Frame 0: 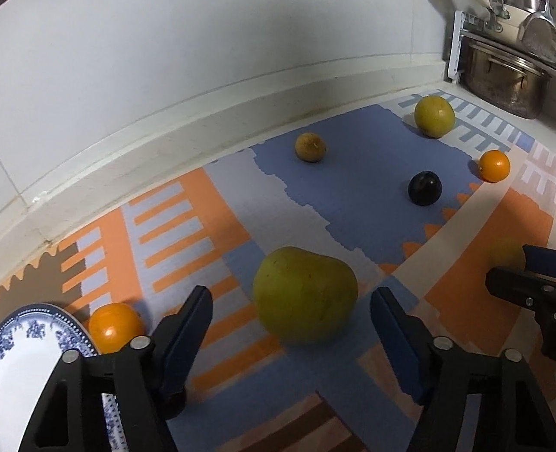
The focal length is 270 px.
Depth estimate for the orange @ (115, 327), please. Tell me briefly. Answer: I'd say 12.0 cm.
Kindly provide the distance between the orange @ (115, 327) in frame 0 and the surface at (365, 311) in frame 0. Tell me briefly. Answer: Looks like 14.1 cm.
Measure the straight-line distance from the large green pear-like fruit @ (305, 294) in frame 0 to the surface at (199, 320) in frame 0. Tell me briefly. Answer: That's roughly 4.3 cm.
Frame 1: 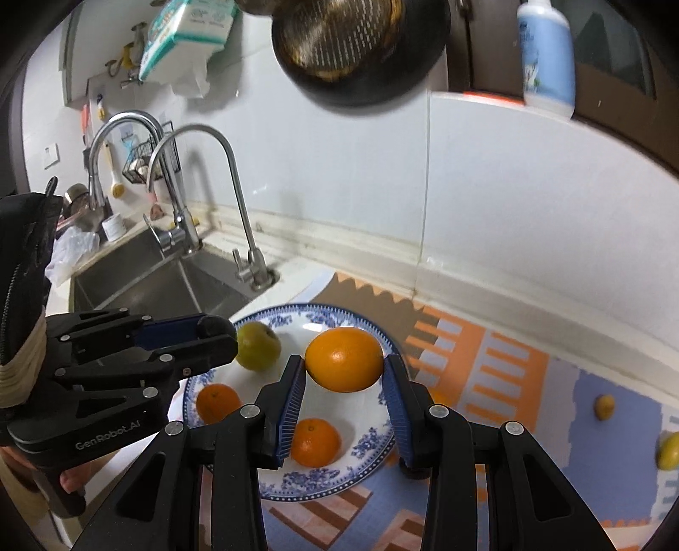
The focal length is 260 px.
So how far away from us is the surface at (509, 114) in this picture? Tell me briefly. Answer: I'd estimate 16.3 cm.
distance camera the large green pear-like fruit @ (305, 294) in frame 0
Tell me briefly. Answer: I'd say 10.2 cm.
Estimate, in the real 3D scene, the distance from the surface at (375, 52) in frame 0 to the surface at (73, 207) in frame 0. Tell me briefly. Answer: ~43.7 cm
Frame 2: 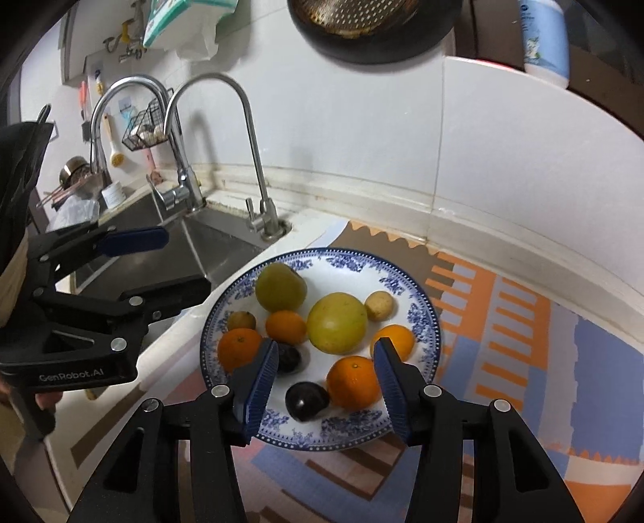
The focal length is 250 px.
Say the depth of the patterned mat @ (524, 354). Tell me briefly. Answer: Looks like 17.7 cm.
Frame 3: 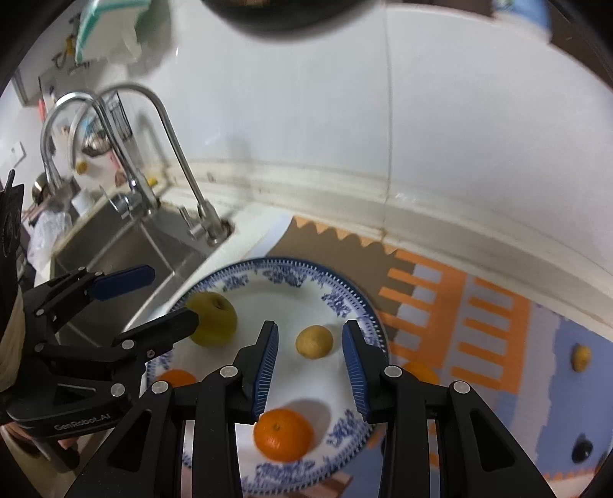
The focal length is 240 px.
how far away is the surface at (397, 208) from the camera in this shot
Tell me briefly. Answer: Its depth is about 23.4 cm.
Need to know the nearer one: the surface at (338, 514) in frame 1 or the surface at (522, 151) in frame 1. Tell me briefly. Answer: The nearer one is the surface at (338, 514) in frame 1.
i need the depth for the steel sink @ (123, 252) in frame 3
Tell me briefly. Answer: The depth is 37.2 cm.
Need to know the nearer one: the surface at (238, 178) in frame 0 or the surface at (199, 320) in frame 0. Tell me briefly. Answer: That's the surface at (199, 320) in frame 0.
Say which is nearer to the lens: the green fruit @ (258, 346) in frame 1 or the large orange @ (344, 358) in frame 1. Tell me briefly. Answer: The large orange is closer.
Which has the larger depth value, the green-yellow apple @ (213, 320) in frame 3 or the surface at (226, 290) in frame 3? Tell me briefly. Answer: The surface at (226, 290) in frame 3 is deeper.
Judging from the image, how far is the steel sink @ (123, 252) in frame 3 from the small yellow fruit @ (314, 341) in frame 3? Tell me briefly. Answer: ~44.4 cm
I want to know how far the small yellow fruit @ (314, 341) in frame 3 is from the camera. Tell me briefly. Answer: Somewhere near 16.9 cm.
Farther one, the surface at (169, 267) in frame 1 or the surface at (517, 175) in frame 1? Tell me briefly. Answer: The surface at (169, 267) in frame 1 lies farther out.
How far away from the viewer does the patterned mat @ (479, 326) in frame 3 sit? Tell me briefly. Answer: Around 17.1 cm.
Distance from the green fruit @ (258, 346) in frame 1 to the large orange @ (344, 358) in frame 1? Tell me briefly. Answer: They're about 14.4 cm apart.
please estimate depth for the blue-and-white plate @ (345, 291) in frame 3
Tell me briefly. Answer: About 20.5 cm.
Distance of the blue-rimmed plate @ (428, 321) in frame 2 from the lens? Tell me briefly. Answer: Close to 20.7 cm.
